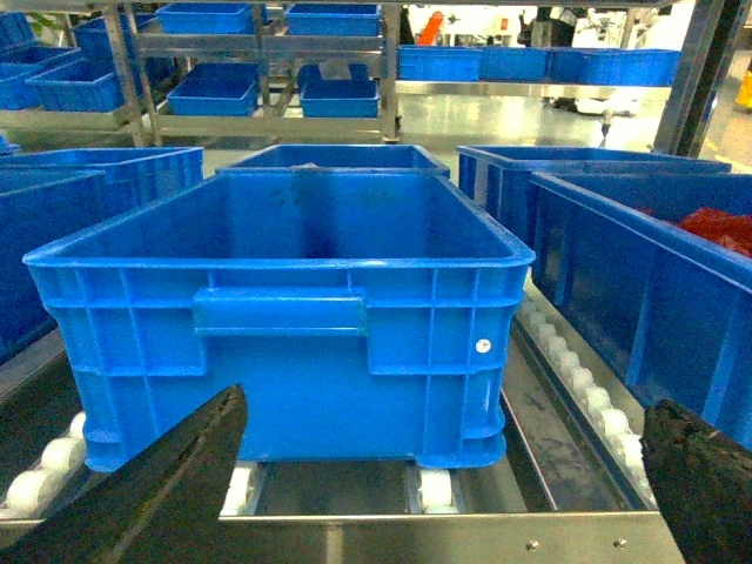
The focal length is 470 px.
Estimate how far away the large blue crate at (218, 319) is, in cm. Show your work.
Physical size ≈ 29.4 cm
Opposite edges: (57, 321), (511, 317)
Size in pixels = sqrt((511 - 57)^2 + (321 - 317)^2) = 454 px
Distance from the camera = focal length * physical size / size in pixels = 470 * 29.4 / 454 = 30.4 cm
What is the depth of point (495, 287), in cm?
29.6
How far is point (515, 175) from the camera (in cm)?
74.0
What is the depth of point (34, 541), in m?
0.062
